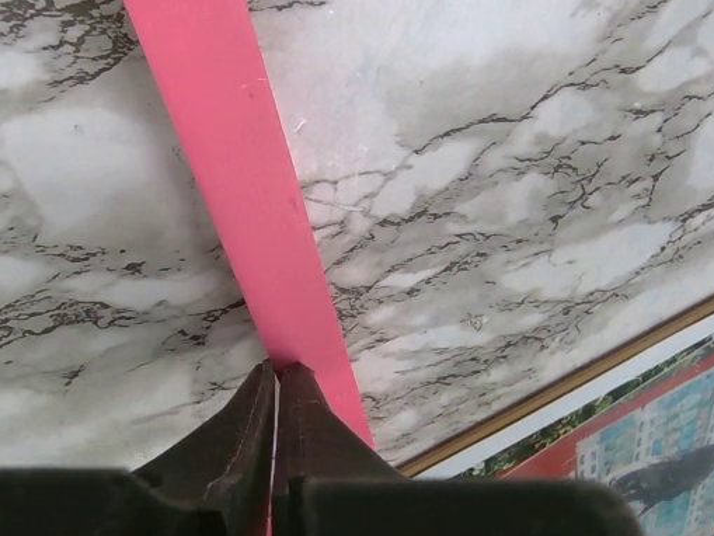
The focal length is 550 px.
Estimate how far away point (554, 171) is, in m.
0.170
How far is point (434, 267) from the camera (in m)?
0.174
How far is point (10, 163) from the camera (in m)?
0.117
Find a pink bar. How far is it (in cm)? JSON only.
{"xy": [188, 14], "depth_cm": 10.1}
